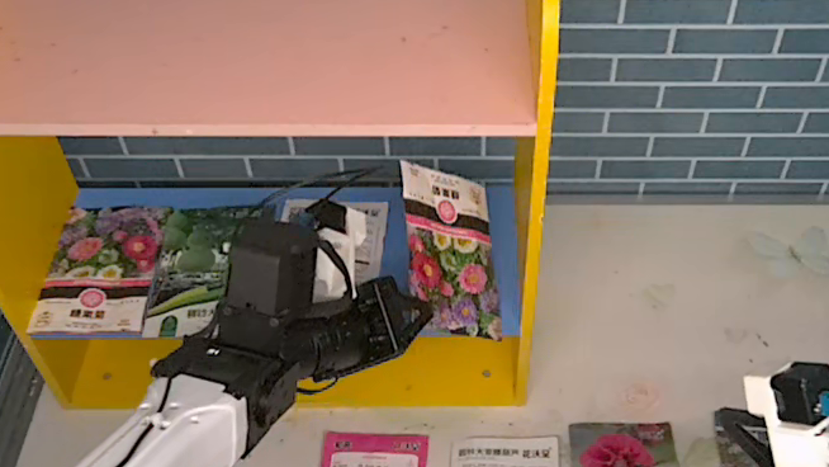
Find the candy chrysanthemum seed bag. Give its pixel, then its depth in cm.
(100, 281), 96.1 cm
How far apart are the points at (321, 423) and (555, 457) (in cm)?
25.9
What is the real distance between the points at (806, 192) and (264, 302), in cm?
87.1
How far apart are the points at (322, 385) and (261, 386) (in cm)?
12.6
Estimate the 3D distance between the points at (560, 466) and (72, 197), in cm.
61.1
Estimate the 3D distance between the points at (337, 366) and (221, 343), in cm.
10.5
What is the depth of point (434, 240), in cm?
90.6
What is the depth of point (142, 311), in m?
0.930
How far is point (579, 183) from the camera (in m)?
1.250
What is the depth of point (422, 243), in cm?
89.2
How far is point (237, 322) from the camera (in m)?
0.683
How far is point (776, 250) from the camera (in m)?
1.191
